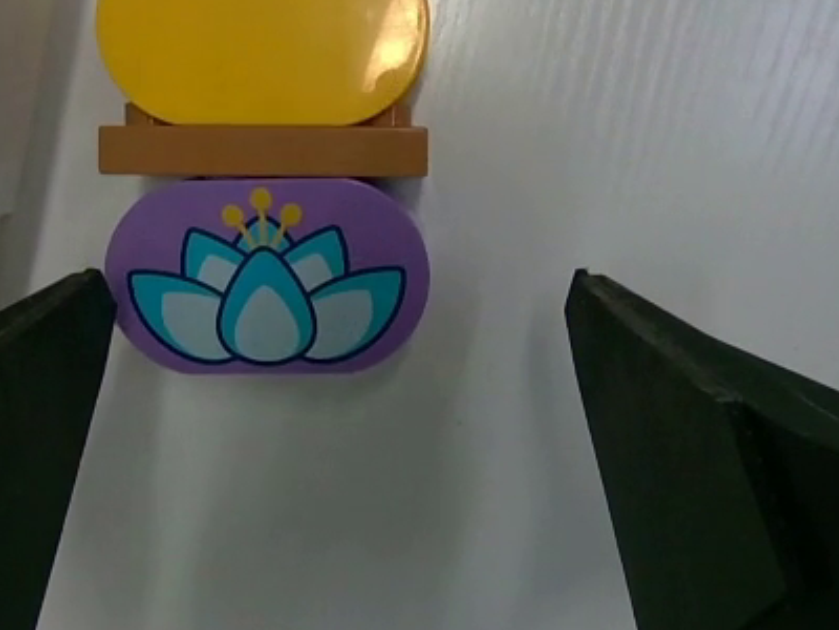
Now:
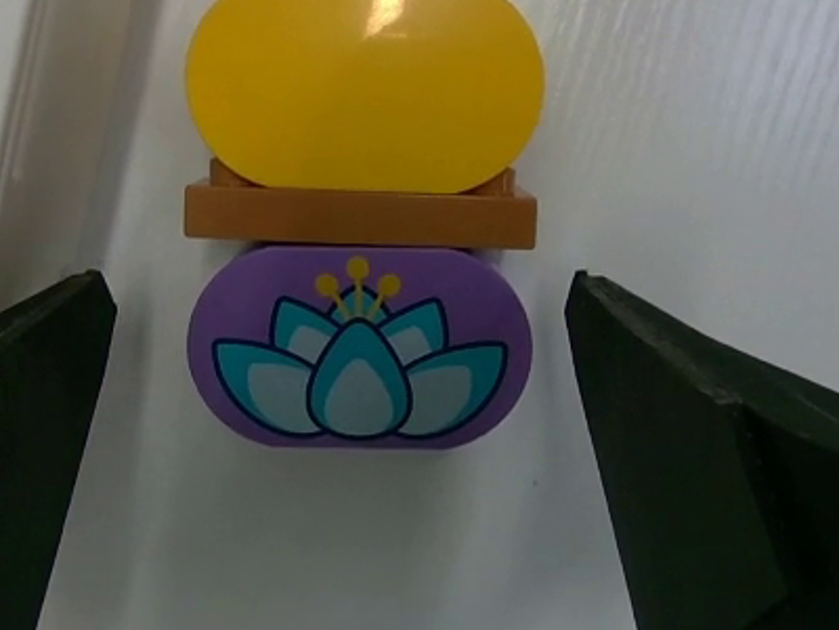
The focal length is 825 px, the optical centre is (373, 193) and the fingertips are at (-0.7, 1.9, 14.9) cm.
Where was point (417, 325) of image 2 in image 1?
[318, 252]
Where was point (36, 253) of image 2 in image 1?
out of view
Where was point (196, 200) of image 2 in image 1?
[109, 139]
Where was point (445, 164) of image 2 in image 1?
[338, 98]
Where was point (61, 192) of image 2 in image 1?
out of view
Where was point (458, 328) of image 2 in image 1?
[357, 254]
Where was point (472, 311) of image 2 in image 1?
[371, 238]
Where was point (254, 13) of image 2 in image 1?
out of view
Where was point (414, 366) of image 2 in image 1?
[317, 292]
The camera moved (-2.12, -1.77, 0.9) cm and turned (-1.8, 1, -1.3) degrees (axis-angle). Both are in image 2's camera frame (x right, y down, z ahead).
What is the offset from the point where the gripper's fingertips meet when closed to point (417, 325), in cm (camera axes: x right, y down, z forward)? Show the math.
Match in image 1: (318, 252)
Lens distortion: small
With the camera's turn undone = (318, 252) rotated by (1.8, -1, 1.3) degrees = (303, 225)
Shift in x = 303 - 417 = -114 px
Pixels from centre = 303 - 373 = -70 px
Depth = (focal length * move right - pixels from centre * move ahead) / shift = (825 * (-2.12) - (-70) * 0.9) / (-114) = (-1749 - (-63)) / (-114) = -1686 / (-114) = 14.8 cm
Right of the camera = (x - centre x) * depth / focal length = (417 - 373) * 14.8 / 825 = 0.8 cm
Down from the camera = (y - centre y) * depth / focal length = (325 - 193) * 14.8 / 825 = 2.4 cm
From the fingertips = (right, down, depth) - fingertips = (0.8, 2.4, 14.8) - (-0.7, 1.9, 14.9) = (1.5, 0.5, -0.1) cm
If I closed now, would that point be between the fingertips? yes
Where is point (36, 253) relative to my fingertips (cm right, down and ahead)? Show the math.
Match in image 1: out of view, so can't triangulate
Depth by eye: about 14.7 cm
Right of the camera = (x - centre x) * depth / focal length = (36 - 373) * 14.7 / 825 = -6.0 cm
Down from the camera = (y - centre y) * depth / focal length = (253 - 193) * 14.7 / 825 = 1.1 cm
From the fingertips = (right, down, depth) - fingertips = (-6.0, 1.1, 14.7) - (-0.7, 1.9, 14.9) = (-5.3, -0.8, -0.2) cm
If I closed now, would that point be between the fingertips? no
